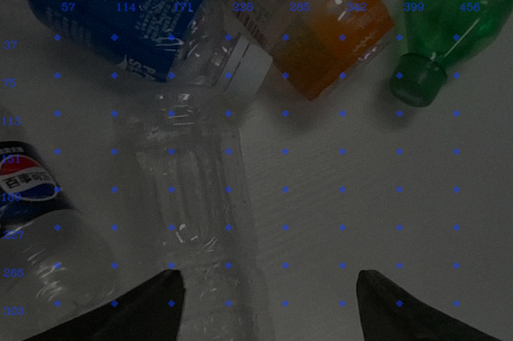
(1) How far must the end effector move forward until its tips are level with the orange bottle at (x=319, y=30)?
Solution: approx. 131 mm
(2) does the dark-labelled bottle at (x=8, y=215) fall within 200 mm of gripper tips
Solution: yep
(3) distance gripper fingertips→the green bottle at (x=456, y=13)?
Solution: approx. 205 mm
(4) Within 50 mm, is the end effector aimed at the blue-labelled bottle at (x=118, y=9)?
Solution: nope
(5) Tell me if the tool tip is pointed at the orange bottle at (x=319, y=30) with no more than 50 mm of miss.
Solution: yep
